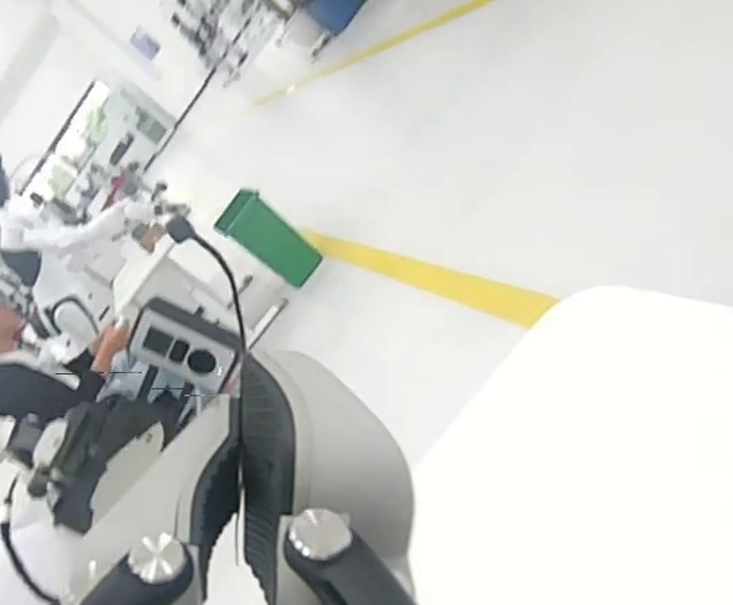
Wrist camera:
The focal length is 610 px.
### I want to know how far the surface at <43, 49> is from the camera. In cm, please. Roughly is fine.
581 cm

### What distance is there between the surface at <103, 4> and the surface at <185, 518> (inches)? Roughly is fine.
276 in

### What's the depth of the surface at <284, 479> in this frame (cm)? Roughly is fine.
10 cm

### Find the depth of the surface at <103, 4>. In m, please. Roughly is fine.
5.91 m

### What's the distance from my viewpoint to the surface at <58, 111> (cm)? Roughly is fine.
597 cm

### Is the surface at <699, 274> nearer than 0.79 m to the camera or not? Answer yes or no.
No

